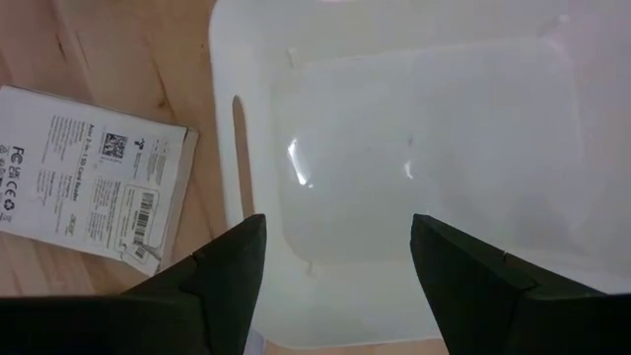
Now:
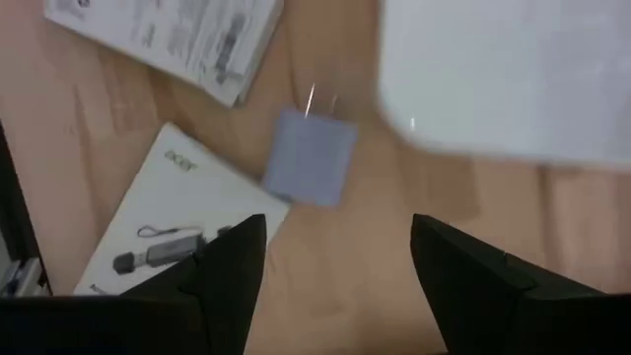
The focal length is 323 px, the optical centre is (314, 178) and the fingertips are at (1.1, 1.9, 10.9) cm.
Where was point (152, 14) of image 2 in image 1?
[70, 206]
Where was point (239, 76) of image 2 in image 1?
[155, 248]
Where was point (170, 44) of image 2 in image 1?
[90, 230]
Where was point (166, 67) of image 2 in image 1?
[89, 250]
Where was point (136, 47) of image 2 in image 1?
[60, 237]
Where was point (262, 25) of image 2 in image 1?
[169, 200]
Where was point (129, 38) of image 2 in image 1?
[53, 230]
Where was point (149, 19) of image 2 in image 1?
[68, 211]
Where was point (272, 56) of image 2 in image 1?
[186, 219]
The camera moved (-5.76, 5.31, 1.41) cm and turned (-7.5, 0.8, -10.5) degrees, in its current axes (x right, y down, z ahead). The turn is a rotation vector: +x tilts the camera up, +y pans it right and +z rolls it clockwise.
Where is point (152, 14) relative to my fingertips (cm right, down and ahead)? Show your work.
Same point in image 1: (70, 206)
Lens distortion: small
Without the rotation = (70, 206) rotated by (7.5, -0.8, 10.5) degrees = (64, 118)
Disparity in y = 118 - 14 = 104 px
Pixels from centre = 118 - 178 = -60 px
Depth = (focal length * move down - pixels from centre * move ahead) / disparity = (323 * 5.31 - (-60) * 1.41) / 104 = (1715.13 - (-84.6)) / 104 = 1799.73 / 104 = 17.3 cm
Right of the camera: about -8.8 cm
Down from the camera: about -8.9 cm
From the fingertips = (right, down, depth) - fingertips = (-8.8, -8.9, 17.3) - (1.1, 1.9, 10.9) = (-9.9, -10.8, 6.4) cm
If I closed now, would that point be between the fingertips? no
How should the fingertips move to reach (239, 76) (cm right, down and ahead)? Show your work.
Same point in image 1: (155, 248)
Lens distortion: small
Without the rotation = (155, 248) rotated by (7.5, -0.8, 10.5) degrees = (145, 175)
Disparity in y = 175 - 76 = 99 px
Pixels from centre = 175 - 178 = -3 px
Depth = (focal length * move down - pixels from centre * move ahead) / disparity = (323 * 5.31 - (-3) * 1.41) / 99 = (1715.13 - (-4.23)) / 99 = 1719.36 / 99 = 17.4 cm
Right of the camera = (x - centre x) * depth / focal length = (239 - 314) * 17.4 / 323 = -4.0 cm
Down from the camera = (y - centre y) * depth / focal length = (76 - 178) * 17.4 / 323 = -5.5 cm
From the fingertips = (right, down, depth) - fingertips = (-4.0, -5.5, 17.4) - (1.1, 1.9, 10.9) = (-5.1, -7.4, 6.5) cm
If I closed now, would that point be between the fingertips? no
